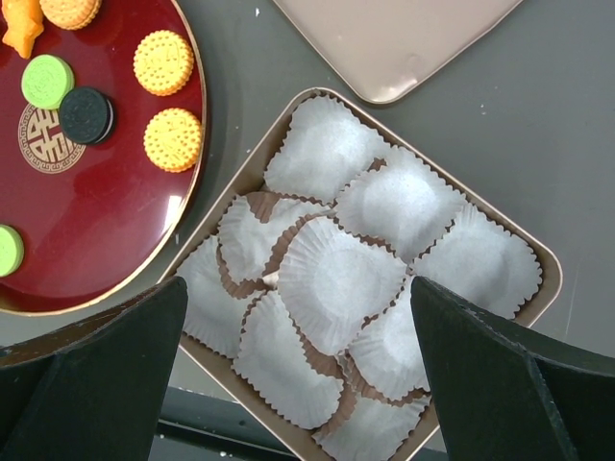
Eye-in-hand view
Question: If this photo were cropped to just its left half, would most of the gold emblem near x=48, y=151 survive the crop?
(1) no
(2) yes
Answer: 2

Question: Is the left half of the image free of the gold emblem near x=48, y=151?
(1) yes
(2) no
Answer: 2

